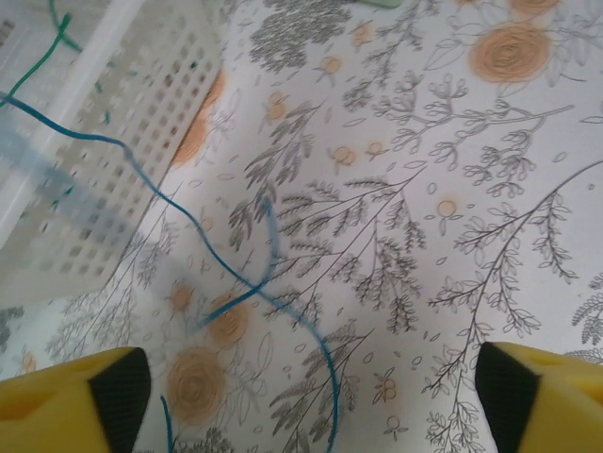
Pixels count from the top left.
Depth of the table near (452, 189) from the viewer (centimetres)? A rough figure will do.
19 cm.
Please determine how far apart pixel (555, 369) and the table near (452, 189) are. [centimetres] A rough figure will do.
13 cm or so.
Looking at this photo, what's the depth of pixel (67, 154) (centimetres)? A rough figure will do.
Close to 17 cm.
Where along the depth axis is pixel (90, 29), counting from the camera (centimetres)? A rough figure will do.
That's 34 cm.
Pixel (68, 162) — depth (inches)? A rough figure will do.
The depth is 7 in.
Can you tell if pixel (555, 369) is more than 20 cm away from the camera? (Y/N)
N
